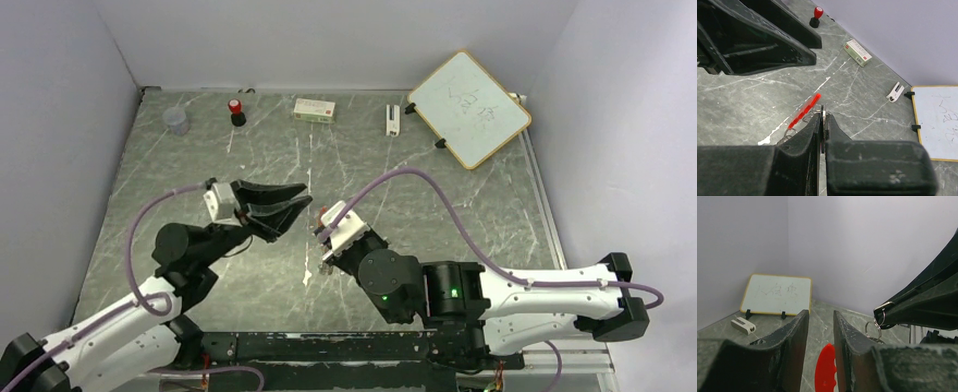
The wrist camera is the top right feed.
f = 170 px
I'm trying to tell which is farther from the camera, pixel (730, 122) or pixel (920, 94).

pixel (920, 94)

I'm trying to tell which is farther from the camera, pixel (724, 187) or pixel (941, 155).

pixel (941, 155)

I'm trying to tell which is farther from the camera, pixel (829, 16) or the red tag at pixel (803, 111).

pixel (829, 16)

I'm trying to tell which is farther from the camera, pixel (900, 116) or pixel (869, 134).

pixel (900, 116)

